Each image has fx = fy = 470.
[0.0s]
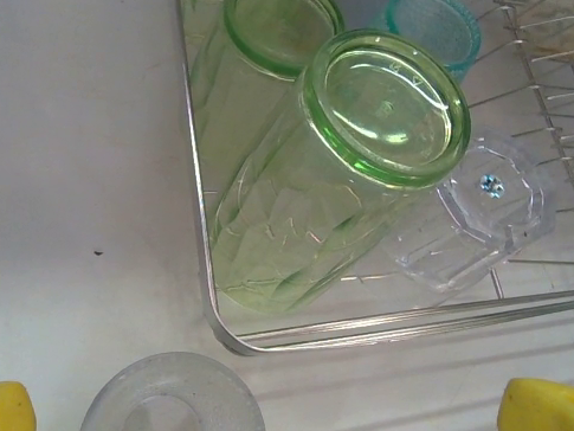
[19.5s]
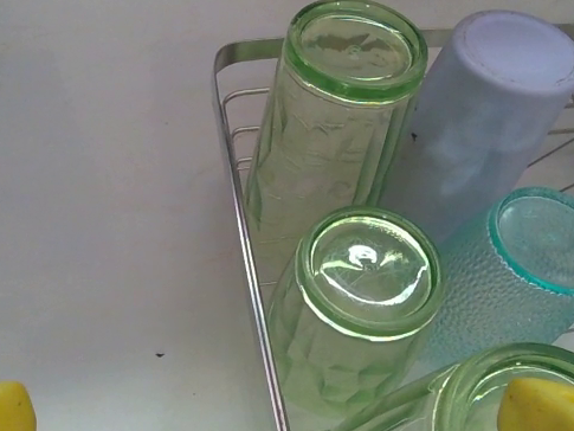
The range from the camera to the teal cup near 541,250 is 8.0 in.
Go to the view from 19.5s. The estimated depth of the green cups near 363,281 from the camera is 7.5 in.
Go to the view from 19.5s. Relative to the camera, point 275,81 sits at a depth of 8.6 in.
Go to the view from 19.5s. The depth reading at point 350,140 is 8.1 in.
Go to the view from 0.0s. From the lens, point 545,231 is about 8.9 in away.
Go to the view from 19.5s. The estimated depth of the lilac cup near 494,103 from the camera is 8.5 in.
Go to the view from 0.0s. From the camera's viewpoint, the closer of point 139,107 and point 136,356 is point 136,356.
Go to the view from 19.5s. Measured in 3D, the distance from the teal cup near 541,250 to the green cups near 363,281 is 3.1 in.
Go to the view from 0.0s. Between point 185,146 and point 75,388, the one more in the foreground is point 75,388.
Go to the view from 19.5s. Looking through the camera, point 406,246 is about 8.0 in away.
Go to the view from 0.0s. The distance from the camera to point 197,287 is 10.9 in.
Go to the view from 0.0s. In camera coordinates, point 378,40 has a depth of 6.5 in.
